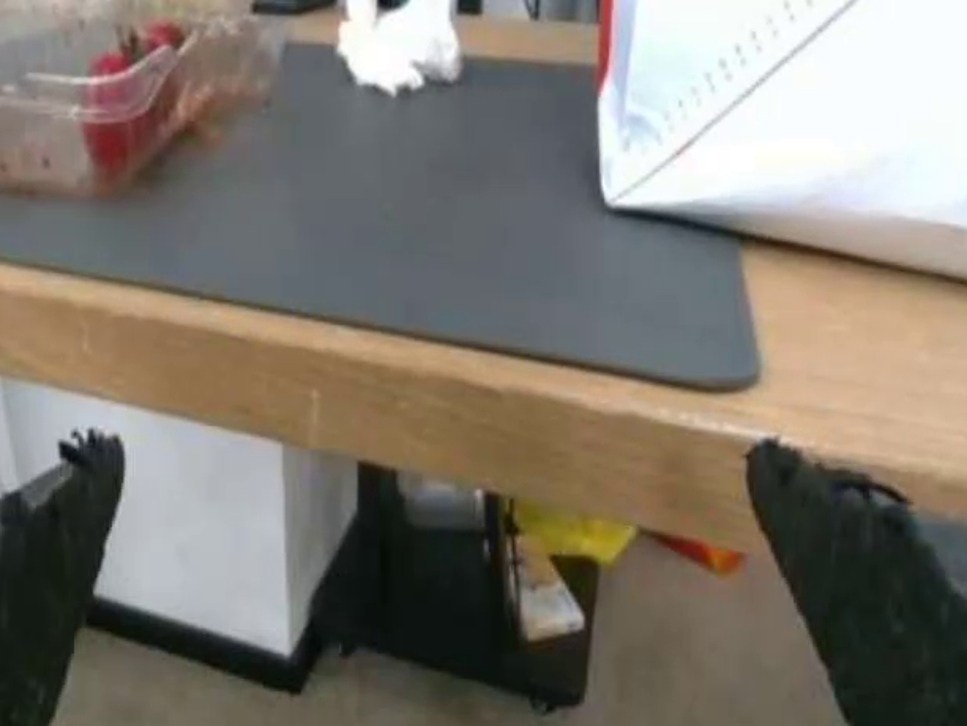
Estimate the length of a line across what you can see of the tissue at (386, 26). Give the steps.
True size ≈ 6.6 cm
Edges: (340, 23), (455, 31)
Size in pixels = √((455 − 340)² + (31 − 23)²) = 115 px
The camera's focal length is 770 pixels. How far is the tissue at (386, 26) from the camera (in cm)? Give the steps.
Depth = focal length × true size / size in pixels = 770 × 6.6 / 115 = 44.2 cm
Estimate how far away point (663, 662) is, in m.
1.308
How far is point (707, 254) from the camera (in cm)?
23.6
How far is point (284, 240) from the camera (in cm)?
24.2
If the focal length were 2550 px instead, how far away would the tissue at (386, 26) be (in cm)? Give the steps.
Depth = focal length × true size / size in pixels = 2550 × 6.6 / 115 = 146.3 cm
